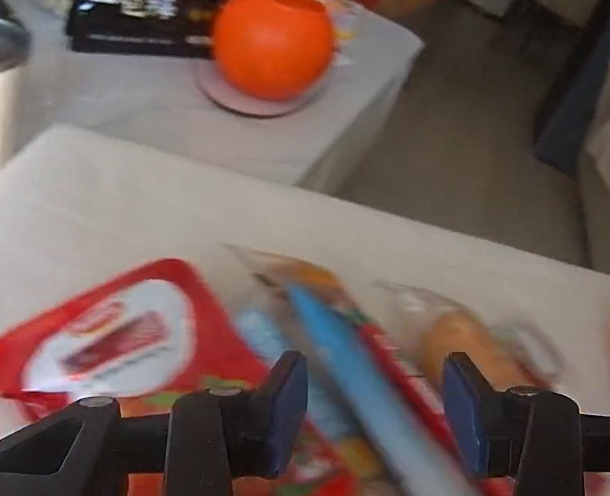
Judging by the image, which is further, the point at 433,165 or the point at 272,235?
the point at 433,165

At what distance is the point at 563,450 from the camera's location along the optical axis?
3.06 inches

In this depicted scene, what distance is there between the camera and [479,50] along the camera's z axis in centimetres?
296.2

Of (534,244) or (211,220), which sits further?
(534,244)

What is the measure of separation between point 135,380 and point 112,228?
112 millimetres

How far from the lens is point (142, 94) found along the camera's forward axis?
63.9 cm

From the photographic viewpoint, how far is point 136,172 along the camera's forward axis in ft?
1.081

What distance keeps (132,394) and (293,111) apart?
57.3cm

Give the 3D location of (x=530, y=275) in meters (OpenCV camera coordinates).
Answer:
(0.155, 0.020, 0.386)

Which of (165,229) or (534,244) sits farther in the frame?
(534,244)

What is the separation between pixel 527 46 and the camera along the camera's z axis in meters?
3.447

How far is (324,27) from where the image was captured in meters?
0.670

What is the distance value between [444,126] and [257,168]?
1.495 m

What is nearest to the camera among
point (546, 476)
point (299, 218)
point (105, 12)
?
point (546, 476)

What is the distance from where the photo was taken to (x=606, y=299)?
15.56 inches

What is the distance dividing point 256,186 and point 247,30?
1.192 feet

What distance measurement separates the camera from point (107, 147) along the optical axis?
33.7cm

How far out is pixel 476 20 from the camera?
3584mm

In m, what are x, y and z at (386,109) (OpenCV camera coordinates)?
(0.162, -0.277, 1.153)

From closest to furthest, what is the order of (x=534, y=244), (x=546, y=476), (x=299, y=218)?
(x=546, y=476)
(x=299, y=218)
(x=534, y=244)

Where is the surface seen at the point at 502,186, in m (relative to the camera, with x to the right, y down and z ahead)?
(0.617, -0.193, 1.767)

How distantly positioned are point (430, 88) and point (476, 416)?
88.35 inches

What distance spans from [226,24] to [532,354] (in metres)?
0.531
